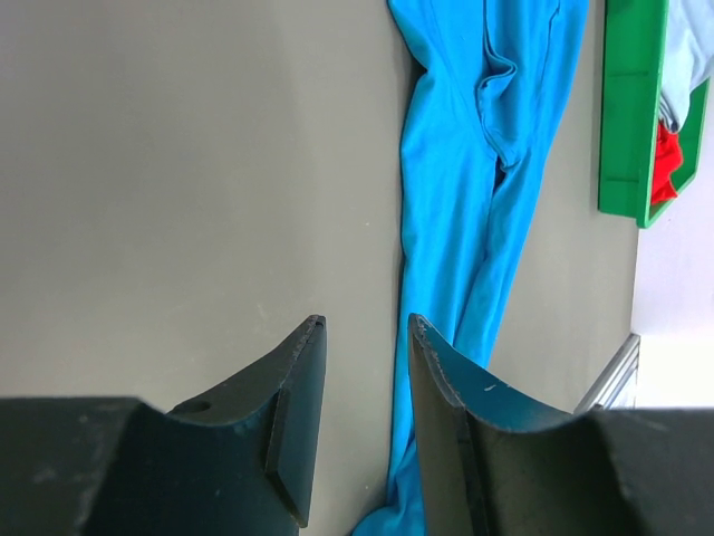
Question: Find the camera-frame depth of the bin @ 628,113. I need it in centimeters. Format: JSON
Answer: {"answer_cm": 51.0}

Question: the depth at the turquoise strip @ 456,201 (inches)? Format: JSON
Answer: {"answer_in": 13.6}

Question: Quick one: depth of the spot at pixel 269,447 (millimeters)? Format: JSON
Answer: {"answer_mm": 65}

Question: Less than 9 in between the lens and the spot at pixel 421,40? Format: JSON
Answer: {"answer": false}

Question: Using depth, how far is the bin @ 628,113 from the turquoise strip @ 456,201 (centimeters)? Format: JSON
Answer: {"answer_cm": 31.9}

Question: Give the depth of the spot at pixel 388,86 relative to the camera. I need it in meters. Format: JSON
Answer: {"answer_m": 0.282}

